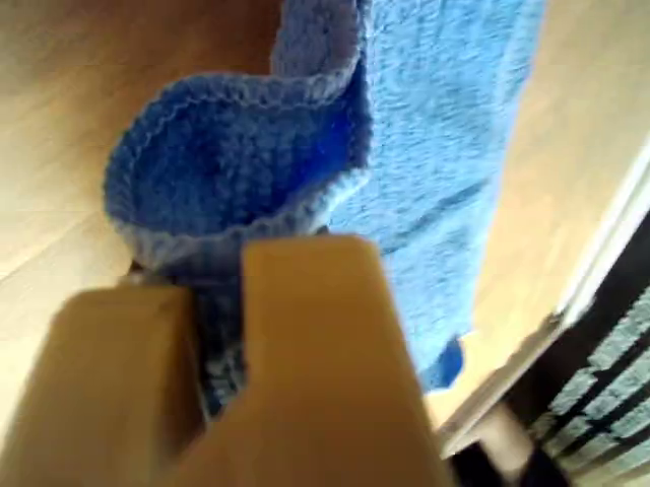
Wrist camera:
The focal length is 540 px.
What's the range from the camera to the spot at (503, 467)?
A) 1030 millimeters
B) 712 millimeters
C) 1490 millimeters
A

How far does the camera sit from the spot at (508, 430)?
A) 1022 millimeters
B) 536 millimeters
A

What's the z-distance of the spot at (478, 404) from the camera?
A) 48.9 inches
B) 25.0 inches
B

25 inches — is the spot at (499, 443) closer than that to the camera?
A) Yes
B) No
B

